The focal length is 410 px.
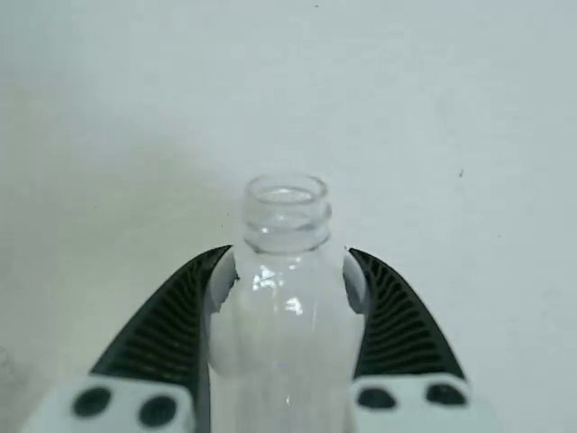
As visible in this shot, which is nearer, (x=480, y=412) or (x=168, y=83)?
(x=480, y=412)

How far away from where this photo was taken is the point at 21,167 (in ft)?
0.600

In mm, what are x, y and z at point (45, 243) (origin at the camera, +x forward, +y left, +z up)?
(188, 116, -12)

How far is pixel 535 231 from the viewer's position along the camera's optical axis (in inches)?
7.18

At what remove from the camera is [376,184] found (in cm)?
18.1

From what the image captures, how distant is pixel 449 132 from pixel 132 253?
153 millimetres

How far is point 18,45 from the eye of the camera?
0.576ft

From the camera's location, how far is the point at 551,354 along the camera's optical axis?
193mm

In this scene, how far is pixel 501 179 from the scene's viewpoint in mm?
179

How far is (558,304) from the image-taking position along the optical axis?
0.618 feet

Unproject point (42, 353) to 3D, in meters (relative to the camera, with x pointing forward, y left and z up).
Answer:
(0.195, 0.122, -0.065)

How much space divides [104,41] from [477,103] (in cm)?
16.3

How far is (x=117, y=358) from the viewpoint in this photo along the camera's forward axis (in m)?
0.084

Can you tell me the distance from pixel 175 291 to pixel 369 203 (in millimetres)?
101

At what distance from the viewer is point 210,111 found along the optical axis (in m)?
0.178

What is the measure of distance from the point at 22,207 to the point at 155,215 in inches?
2.39

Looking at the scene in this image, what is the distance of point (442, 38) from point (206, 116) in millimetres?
107

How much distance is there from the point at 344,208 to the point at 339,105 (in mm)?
45

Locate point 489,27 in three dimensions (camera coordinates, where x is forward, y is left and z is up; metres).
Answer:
(0.173, -0.081, 0.081)

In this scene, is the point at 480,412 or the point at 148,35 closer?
the point at 480,412

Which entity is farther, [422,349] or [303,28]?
[303,28]
